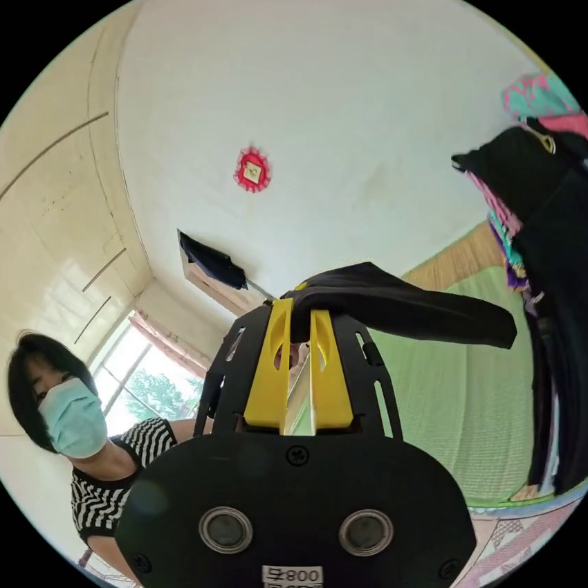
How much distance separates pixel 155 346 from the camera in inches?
123.40

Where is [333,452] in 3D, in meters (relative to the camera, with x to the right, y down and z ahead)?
(0.011, 0.044, 0.042)

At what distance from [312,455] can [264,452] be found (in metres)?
0.013

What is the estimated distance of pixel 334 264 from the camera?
4.679 ft

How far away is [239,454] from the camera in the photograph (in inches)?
1.65

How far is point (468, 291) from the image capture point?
27.16 inches

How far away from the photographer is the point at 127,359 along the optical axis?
289.2 centimetres

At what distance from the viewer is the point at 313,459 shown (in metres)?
0.041

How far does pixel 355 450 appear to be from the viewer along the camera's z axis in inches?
1.67

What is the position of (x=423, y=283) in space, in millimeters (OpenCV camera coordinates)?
(805, -72, 1061)

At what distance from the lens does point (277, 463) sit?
4.0 centimetres

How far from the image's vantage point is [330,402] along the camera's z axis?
6.3 centimetres

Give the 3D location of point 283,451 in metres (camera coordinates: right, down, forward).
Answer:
(-0.003, 0.043, 0.043)
